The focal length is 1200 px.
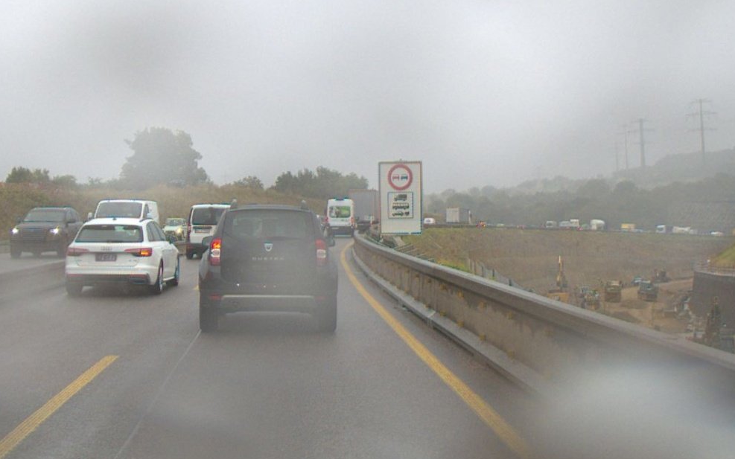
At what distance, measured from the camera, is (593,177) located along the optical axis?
34.1m

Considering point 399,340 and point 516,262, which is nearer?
point 399,340

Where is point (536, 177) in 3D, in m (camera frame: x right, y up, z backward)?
(4.76, 1.41, -34.19)

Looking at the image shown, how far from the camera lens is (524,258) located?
34.3 m

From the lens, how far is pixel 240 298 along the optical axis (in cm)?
1481

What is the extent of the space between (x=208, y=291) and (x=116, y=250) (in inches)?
289

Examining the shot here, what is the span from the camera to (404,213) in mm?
34545

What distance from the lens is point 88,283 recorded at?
70.9 ft

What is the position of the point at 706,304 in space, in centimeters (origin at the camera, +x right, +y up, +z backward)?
(184, -39, -667)

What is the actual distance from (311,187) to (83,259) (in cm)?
1345

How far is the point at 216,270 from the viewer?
584 inches

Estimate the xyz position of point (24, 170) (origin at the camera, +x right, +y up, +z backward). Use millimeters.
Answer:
(-6149, 1010, -21285)

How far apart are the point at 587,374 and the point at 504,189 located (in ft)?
84.6

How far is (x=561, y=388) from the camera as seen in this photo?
30.9 ft

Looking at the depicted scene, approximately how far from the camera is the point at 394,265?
75.9ft

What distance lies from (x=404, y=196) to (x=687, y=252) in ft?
91.3

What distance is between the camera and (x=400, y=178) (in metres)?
34.5

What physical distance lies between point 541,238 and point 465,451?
610cm

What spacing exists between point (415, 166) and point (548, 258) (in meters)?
4.49
